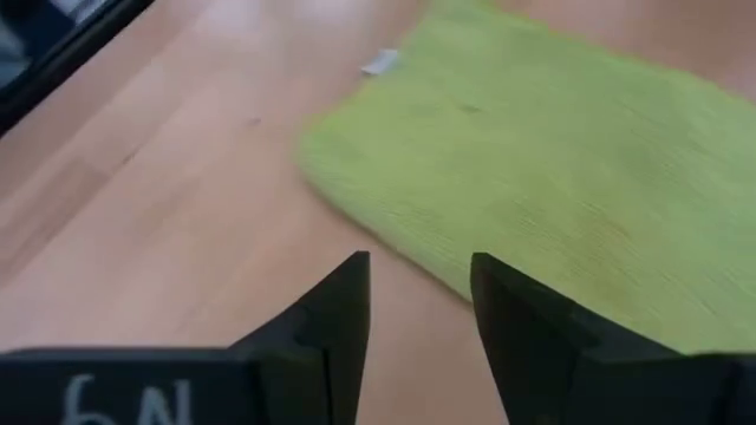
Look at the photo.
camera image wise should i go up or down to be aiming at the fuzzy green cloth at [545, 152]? up
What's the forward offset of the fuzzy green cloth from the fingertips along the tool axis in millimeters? 83
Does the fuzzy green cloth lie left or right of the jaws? right
